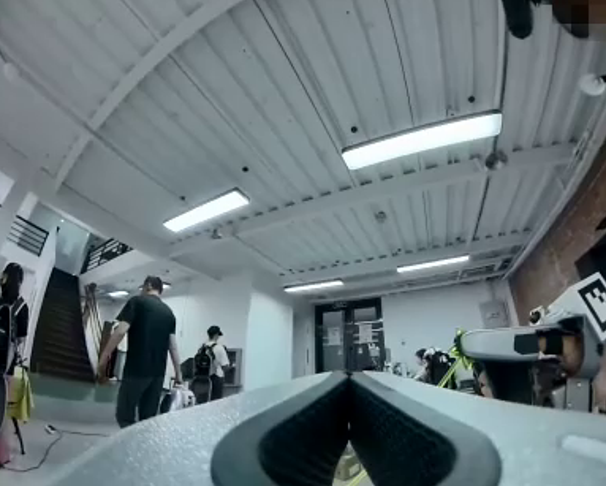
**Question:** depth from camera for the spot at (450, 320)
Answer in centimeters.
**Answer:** 413.3 cm

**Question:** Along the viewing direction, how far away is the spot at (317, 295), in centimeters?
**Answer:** 504.7 cm

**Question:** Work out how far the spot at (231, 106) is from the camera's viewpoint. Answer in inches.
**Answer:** 75.1 in

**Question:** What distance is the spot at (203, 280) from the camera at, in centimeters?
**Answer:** 502.3 cm

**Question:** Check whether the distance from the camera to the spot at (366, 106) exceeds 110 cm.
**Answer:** yes

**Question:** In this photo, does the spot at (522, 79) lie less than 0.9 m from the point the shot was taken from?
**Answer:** no

